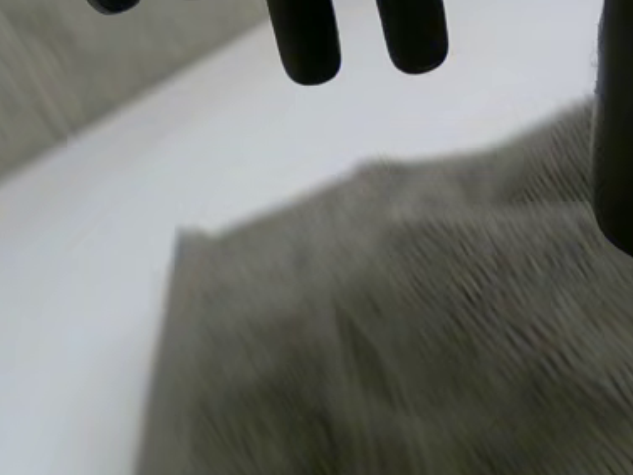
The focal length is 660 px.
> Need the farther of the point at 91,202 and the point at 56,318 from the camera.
point at 91,202
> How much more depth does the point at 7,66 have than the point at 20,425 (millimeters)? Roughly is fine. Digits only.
305
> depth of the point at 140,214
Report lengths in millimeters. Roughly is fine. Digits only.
427
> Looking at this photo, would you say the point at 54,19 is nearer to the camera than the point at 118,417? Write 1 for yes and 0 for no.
0
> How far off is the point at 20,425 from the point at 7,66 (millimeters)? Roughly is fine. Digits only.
411
